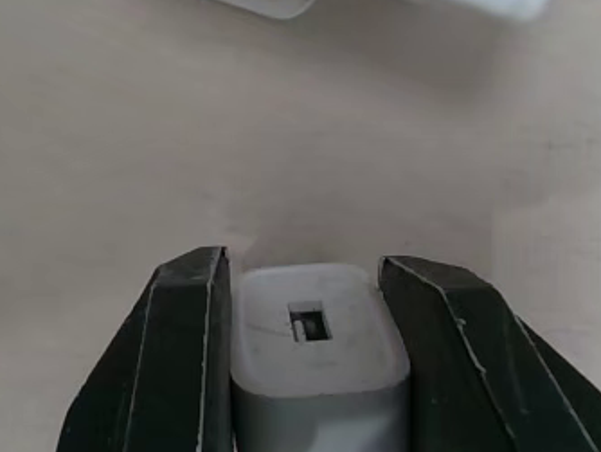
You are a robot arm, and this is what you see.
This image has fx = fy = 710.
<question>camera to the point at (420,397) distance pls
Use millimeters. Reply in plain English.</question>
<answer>It's 84 mm away.</answer>
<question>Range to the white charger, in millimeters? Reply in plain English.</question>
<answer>Somewhere near 87 mm.</answer>
